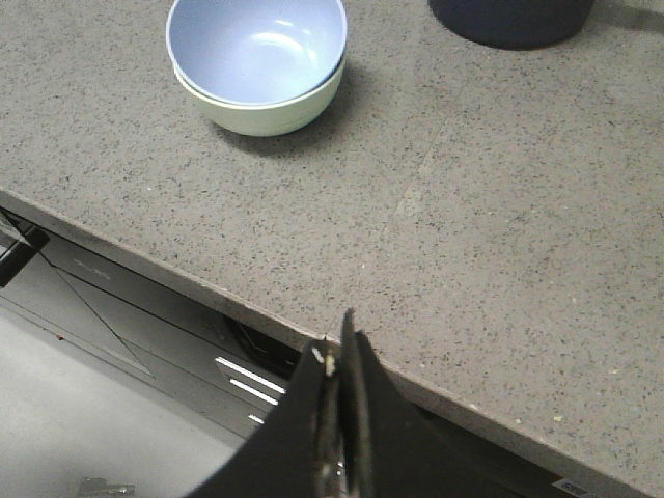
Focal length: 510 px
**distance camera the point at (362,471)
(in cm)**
7.0 centimeters

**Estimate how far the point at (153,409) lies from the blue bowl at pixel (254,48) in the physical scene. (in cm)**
93.2 centimeters

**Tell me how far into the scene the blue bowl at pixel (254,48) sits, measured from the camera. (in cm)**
44.5 centimeters

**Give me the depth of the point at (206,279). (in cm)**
34.4 centimeters

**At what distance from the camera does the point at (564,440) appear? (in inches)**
11.1 inches

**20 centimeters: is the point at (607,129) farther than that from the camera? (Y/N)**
Y

